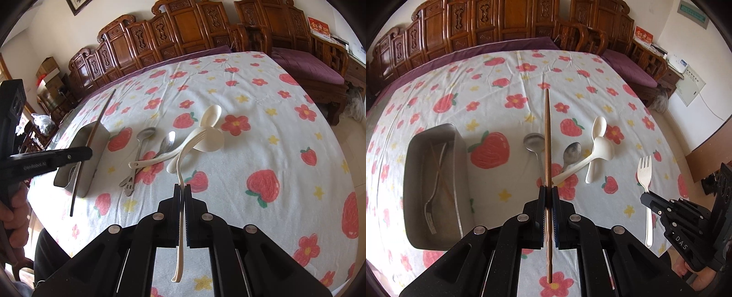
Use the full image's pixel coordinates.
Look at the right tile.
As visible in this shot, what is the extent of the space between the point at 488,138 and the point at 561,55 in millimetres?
475

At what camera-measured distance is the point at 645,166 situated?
0.17m

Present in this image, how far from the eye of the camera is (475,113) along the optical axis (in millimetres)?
284

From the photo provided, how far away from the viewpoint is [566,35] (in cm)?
66.7

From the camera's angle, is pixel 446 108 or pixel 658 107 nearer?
pixel 446 108

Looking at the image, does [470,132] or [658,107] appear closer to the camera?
[470,132]

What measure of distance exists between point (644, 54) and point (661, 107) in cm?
69.7

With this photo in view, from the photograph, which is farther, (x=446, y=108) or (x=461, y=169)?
(x=446, y=108)

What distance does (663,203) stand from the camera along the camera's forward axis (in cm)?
13.3

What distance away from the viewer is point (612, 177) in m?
0.25

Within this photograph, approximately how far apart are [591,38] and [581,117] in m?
0.74

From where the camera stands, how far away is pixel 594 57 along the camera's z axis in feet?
1.74

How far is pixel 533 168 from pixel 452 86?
37.6 cm

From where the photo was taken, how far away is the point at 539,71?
0.39 m

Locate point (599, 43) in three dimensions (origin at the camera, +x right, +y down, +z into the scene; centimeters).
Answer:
(31.5, -70.4, 63.0)

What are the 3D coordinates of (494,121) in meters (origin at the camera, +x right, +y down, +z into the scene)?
(-0.117, -0.073, 0.278)

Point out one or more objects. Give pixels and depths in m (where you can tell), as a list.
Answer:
- metal fork (429, 207)
- grey metal tray (411, 183)
- brown chopstick (548, 141): 0.137 m

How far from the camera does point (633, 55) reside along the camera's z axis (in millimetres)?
953
